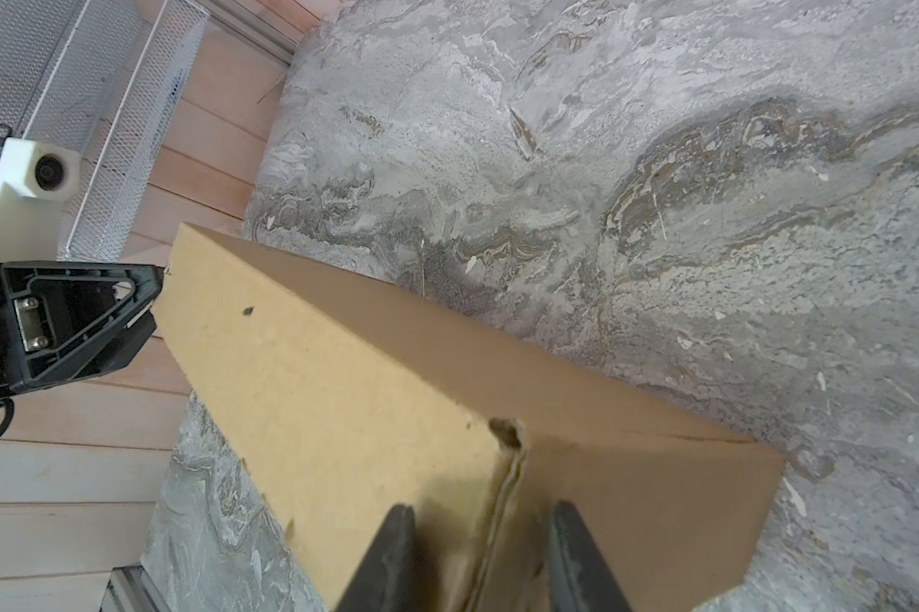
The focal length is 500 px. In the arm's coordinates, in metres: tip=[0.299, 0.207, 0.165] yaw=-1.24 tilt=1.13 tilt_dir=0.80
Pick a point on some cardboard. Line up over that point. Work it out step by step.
Cardboard: at (375, 402)
Going straight down, the gripper lands at: (473, 530)
Error right in the picture ≈ -0.024 m
Error up in the picture ≈ 0.024 m
Picture right, in the arm's axes = (cos(yaw), sin(yaw)) = (cos(-1.24), sin(-1.24)) = (0.325, -0.946)
Picture up, in the arm's axes = (-sin(yaw), cos(yaw)) = (0.946, 0.325)
Move = error right · picture right + error up · picture up = -0.024 · (0.325, -0.946) + 0.024 · (0.946, 0.325) = (0.015, 0.031) m
Target = tip + move = (0.299, 0.207) + (0.015, 0.031) = (0.314, 0.238) m
Distance to move = √(0.015² + 0.031²) = 0.034 m
Lined up before moving (within 0.02 m)? 0.034 ≥ 0.02, so no
